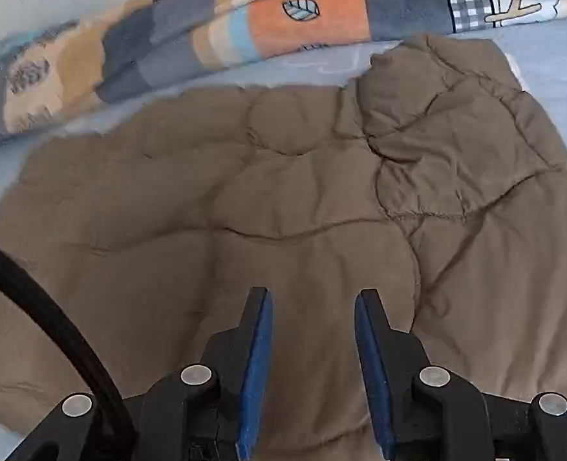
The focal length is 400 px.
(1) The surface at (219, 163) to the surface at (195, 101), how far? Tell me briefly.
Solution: Approximately 79mm.
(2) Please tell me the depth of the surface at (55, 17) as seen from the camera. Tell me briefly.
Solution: About 971mm from the camera.
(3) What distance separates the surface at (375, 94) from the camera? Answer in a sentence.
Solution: It's 258mm away.
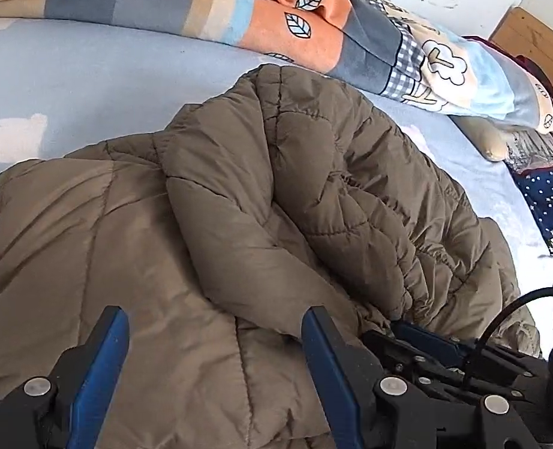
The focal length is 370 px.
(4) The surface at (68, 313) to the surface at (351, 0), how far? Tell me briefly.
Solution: Approximately 668mm.
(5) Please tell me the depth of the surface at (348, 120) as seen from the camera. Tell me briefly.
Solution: About 269mm from the camera.
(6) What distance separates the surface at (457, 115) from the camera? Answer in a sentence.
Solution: It's 783mm away.
